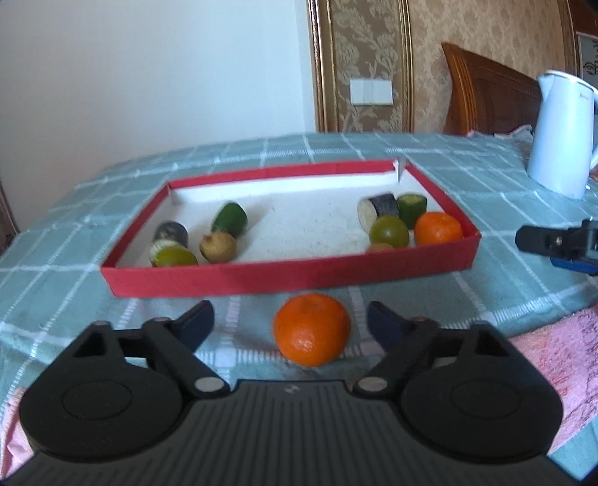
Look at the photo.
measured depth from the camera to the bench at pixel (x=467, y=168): 42 cm
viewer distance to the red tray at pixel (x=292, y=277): 19 cm
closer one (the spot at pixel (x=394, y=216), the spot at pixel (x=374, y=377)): The spot at pixel (x=374, y=377)
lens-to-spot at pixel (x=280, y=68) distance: 80 cm
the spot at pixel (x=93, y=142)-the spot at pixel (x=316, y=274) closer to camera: The spot at pixel (x=316, y=274)
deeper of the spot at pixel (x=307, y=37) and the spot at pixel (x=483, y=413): The spot at pixel (x=307, y=37)
